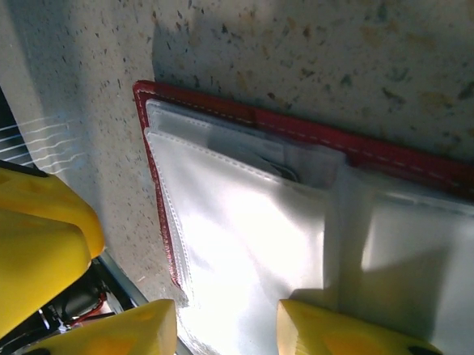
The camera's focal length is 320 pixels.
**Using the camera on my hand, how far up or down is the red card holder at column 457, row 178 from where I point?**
up 5.3 cm

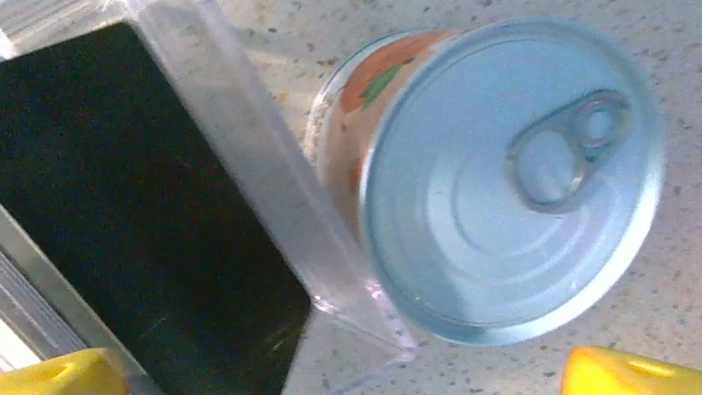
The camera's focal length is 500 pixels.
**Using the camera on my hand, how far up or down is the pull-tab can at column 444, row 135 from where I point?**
up 3.6 cm

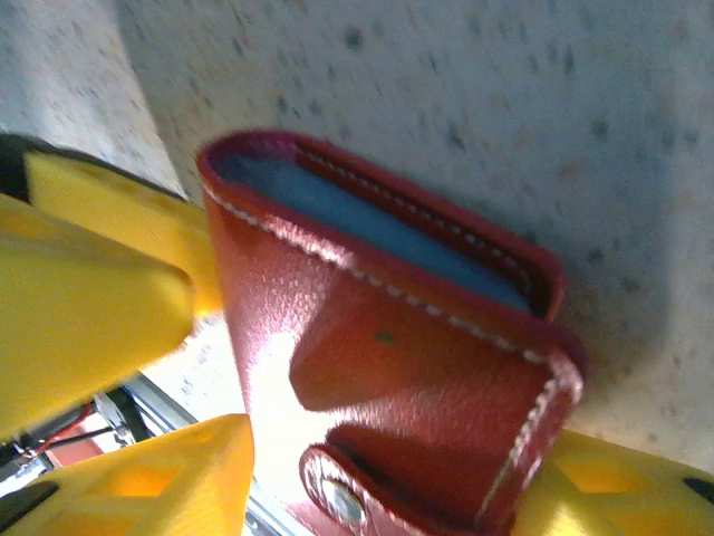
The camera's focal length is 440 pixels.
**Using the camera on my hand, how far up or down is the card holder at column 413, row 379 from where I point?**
up 2.7 cm

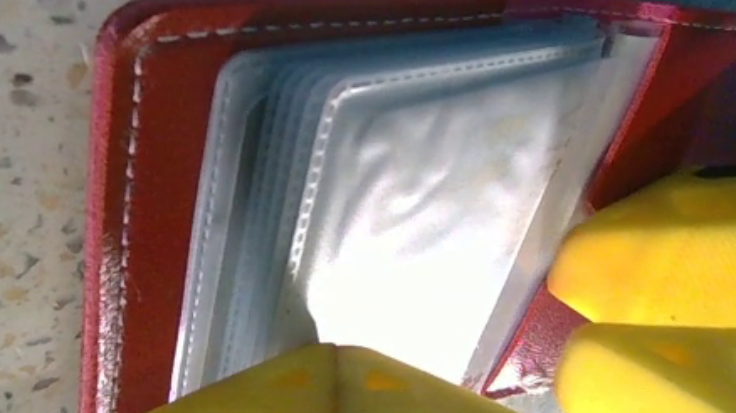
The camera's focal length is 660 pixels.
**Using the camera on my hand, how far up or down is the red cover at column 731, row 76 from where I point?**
up 2.2 cm

